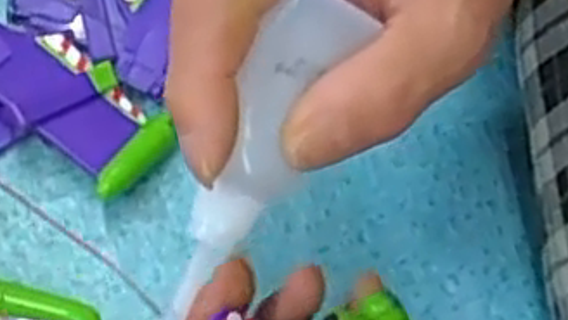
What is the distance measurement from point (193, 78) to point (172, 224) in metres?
0.168

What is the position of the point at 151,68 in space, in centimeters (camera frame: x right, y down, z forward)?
(-4.9, -3.4, 41.4)

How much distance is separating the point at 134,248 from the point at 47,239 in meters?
0.031

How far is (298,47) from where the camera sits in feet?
0.839

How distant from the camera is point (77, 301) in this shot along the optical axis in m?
0.388

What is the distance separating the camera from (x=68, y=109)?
15.71 inches

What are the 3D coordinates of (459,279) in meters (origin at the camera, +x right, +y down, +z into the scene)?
(0.062, 0.042, 0.406)

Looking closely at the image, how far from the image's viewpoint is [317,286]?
0.325 metres

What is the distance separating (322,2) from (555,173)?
104 millimetres

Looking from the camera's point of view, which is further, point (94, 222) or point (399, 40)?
point (94, 222)

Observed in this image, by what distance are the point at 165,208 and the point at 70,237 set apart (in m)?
0.036

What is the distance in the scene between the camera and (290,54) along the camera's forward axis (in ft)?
0.838

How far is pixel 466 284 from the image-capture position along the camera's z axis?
1.332 feet

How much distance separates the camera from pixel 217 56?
0.244m

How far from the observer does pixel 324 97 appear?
25.3cm

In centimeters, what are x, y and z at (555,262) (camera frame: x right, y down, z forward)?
(7.9, 3.0, 33.5)

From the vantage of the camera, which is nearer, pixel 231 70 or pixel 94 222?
pixel 231 70

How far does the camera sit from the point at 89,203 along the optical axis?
0.405m

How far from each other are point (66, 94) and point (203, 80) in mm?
168
